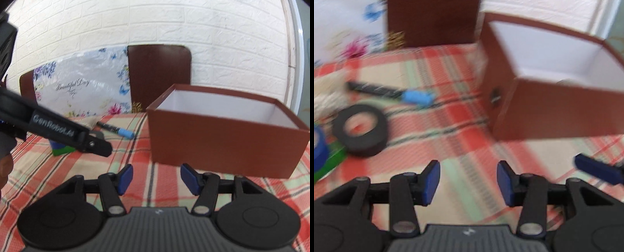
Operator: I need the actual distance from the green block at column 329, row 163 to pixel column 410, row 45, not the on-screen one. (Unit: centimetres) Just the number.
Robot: 30.0
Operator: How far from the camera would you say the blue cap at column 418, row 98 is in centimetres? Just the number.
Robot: 28.4
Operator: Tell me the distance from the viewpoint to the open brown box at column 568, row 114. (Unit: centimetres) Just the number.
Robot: 24.7
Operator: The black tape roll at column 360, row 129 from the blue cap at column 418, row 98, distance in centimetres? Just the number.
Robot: 9.1
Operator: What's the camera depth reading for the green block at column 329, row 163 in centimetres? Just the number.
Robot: 19.0
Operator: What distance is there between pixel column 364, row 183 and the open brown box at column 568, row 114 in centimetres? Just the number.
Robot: 23.8
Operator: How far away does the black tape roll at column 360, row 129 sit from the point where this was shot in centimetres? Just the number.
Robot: 22.5
